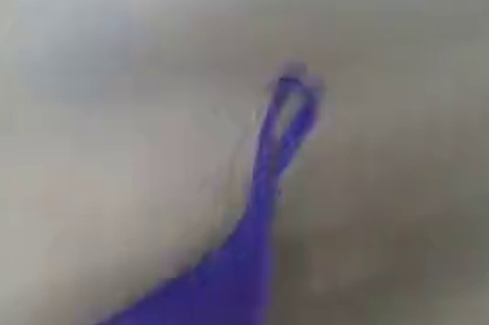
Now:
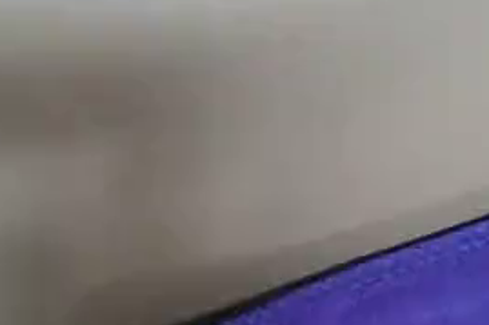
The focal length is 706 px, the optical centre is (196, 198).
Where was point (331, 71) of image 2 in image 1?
out of view
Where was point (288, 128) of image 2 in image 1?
out of view
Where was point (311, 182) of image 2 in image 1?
out of view
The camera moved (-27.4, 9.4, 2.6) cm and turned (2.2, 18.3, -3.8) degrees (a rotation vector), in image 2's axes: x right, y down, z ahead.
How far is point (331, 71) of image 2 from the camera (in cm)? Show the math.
Same point in image 1: out of view, so can't triangulate
Estimated depth ≈ 16.4 cm
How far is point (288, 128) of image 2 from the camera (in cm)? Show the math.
Same point in image 1: out of view, so can't triangulate
Estimated depth ≈ 16.6 cm
